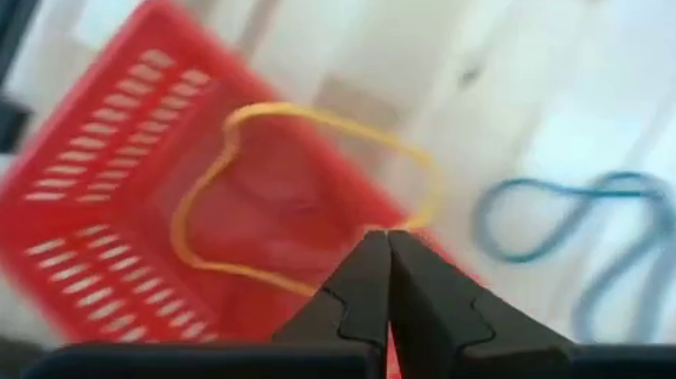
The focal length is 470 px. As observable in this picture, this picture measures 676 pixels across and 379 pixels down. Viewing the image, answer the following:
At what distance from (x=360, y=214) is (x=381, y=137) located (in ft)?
0.115

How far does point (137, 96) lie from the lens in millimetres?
181

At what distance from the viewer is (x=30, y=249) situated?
18.0 centimetres

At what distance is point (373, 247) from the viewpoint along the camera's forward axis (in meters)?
0.096

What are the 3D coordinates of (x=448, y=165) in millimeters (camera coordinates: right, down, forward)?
(47, -10, 200)

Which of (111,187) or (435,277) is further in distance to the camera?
(111,187)

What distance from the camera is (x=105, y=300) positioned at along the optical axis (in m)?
0.188

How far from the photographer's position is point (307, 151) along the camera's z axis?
0.674 feet

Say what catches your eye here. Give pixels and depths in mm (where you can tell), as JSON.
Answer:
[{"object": "yellow band", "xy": [298, 194]}, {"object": "bin", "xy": [97, 194], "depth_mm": 207}, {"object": "blue band", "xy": [663, 231]}]

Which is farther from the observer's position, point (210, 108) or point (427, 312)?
point (210, 108)

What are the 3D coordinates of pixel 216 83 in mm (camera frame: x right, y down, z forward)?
(-54, -47, 207)

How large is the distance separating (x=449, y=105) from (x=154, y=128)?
12.8 centimetres

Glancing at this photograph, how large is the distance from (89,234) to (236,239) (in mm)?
64

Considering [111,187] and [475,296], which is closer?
[475,296]

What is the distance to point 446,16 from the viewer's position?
0.640 ft

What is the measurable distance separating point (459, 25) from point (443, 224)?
8.6cm

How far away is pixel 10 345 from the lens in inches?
8.89

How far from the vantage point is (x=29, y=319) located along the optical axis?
0.766ft
